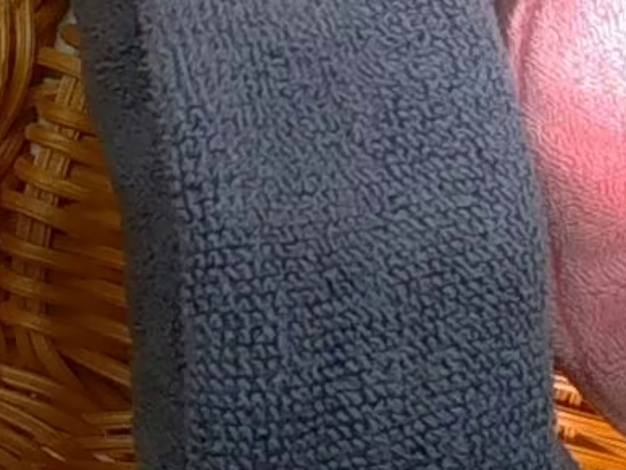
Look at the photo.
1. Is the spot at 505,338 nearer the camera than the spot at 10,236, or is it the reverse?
spot at 505,338
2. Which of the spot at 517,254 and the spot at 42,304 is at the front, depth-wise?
spot at 517,254
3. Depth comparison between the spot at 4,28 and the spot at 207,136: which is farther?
spot at 4,28
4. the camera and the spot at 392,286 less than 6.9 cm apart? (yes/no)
no
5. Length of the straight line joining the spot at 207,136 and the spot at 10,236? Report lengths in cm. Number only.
7.5
